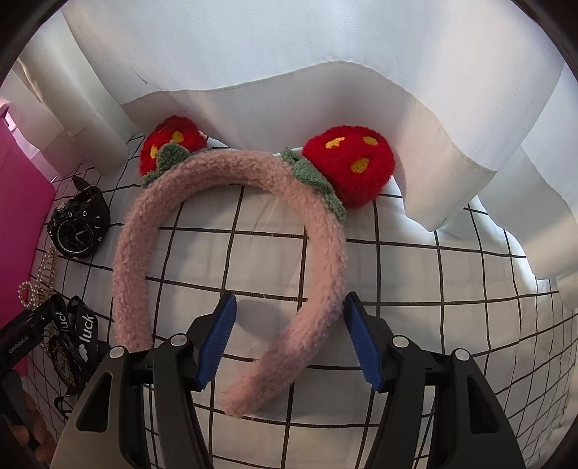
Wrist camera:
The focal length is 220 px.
> From where this photo was taken, how far away is the point at column 253, row 137? Use inches. Number only.
6.3
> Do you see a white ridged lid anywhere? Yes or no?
no
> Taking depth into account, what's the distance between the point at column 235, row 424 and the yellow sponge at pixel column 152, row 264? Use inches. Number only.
not in the image
> Find the pink headband. Give the pixel, then the depth in inches.
column 322, row 260, 4.3 inches
